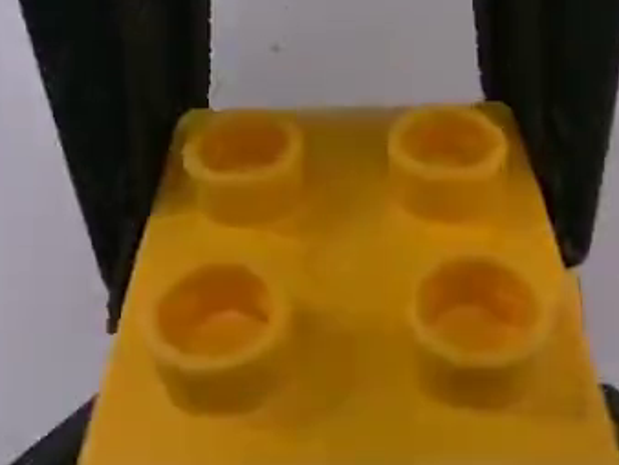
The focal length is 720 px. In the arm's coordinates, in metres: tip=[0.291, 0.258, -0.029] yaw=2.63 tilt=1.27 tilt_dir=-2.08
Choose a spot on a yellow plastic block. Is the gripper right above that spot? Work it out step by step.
Yellow plastic block: pixel (348, 405)
Where the gripper would land: (362, 429)
Gap right in the image ≈ -0.002 m
Gap up in the image ≈ -0.018 m (measured parallel to the ground, though from here the point appears above the landing spot)
Image right, in the arm's axes = (cos(yaw), sin(yaw)) = (cos(2.63), sin(2.63)) = (-0.872, 0.490)
Image up, in the arm's axes = (-sin(yaw), cos(yaw)) = (-0.490, -0.872)
Move = gap right × image right + gap up × image up = -0.002 × (-0.872, 0.490) + (-0.018) × (-0.490, -0.872) = (0.011, 0.015) m
Target = tip + move = (0.291, 0.258) + (0.011, 0.015) = (0.302, 0.273) m
Length of the move = √(0.011² + 0.015²) = 0.019 m
Lined up (within 0.02 m)? 0.019 < 0.02, so yes
